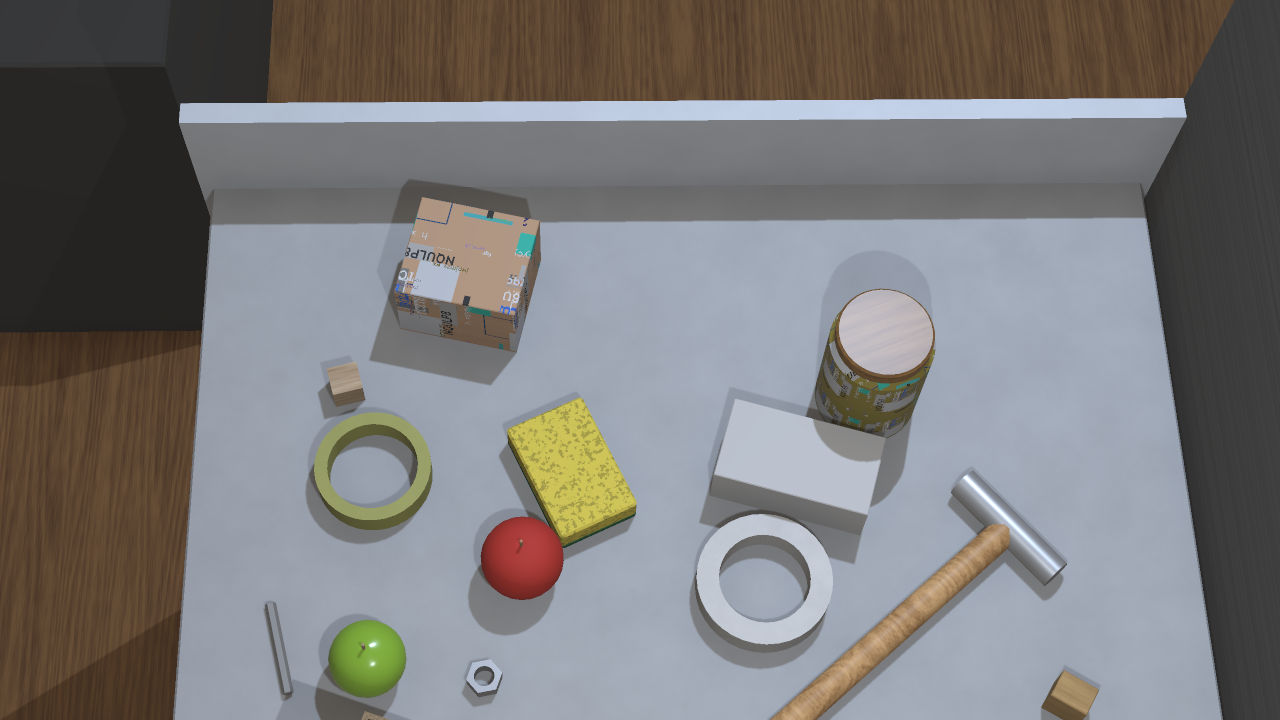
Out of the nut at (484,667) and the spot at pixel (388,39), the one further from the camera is the spot at pixel (388,39).
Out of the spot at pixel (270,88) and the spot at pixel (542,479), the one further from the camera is the spot at pixel (270,88).
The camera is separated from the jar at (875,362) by 1.6 metres.
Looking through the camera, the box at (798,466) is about 1.7 metres away.
